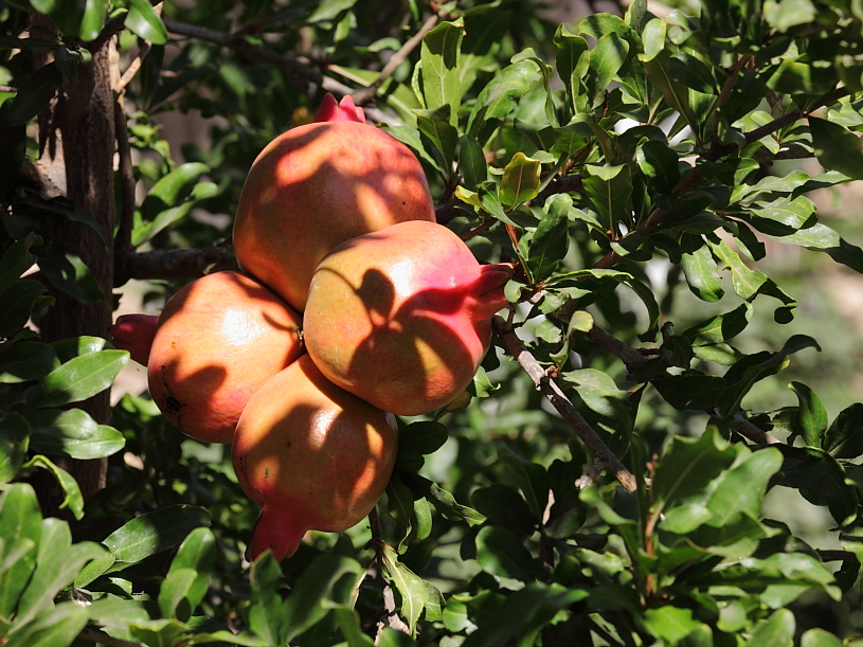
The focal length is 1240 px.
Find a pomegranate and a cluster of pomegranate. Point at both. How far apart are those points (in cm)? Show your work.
Pomegranate: at (323, 196), depth ≈ 53.9 cm
Cluster of pomegranate: at (322, 325), depth ≈ 51.2 cm
Gap in the image plane ≈ 5.5 cm
Depth gap = 53.9 − 51.2 = 2.7 cm
Straight-line distance = √(gap in the image plane² + depth gap²) = √(5.5² + 2.7²) = 6.1 cm
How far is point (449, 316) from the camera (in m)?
0.506
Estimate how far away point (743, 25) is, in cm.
49.3
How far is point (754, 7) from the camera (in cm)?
48.6
